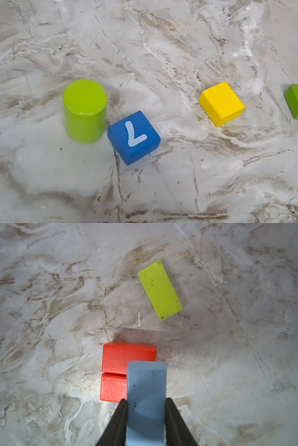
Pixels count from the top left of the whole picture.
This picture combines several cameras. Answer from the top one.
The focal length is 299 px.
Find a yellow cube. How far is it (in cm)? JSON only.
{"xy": [221, 103], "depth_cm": 26.6}
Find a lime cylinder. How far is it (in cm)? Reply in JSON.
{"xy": [85, 111], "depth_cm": 20.2}
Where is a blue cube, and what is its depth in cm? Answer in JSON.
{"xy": [134, 137], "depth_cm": 22.7}
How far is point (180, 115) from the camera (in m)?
0.267
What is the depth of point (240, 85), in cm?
30.2
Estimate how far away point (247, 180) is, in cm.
25.3
